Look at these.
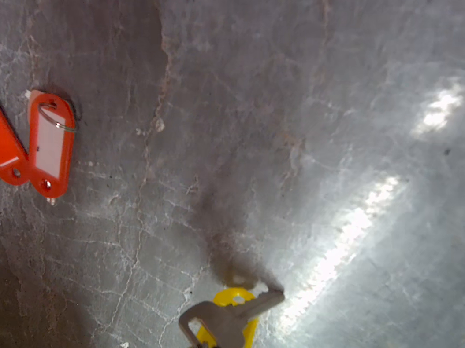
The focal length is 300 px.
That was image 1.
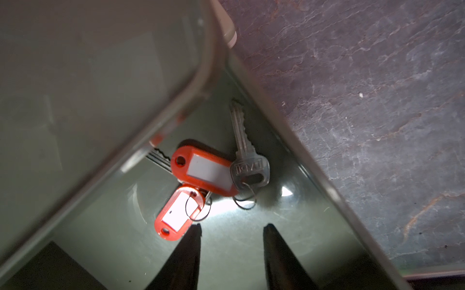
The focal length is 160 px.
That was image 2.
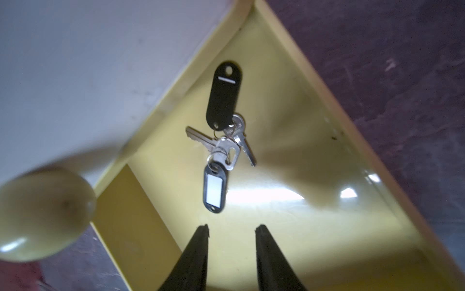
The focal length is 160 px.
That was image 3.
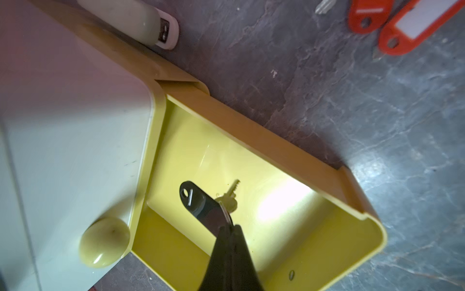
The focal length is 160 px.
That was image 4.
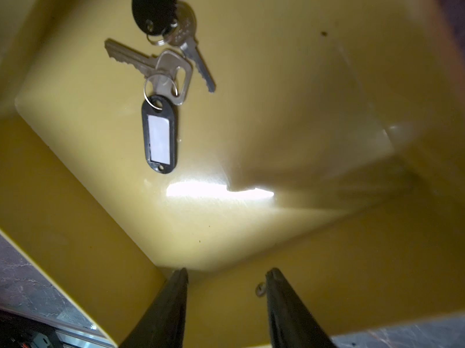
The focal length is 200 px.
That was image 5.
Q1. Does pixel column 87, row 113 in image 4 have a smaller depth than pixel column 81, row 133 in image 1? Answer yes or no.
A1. yes

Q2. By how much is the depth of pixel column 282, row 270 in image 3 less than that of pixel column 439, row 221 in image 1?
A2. 6.1 cm

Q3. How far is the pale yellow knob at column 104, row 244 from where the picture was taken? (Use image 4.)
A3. approx. 10.6 cm

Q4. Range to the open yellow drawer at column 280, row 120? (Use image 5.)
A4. approx. 11.0 cm

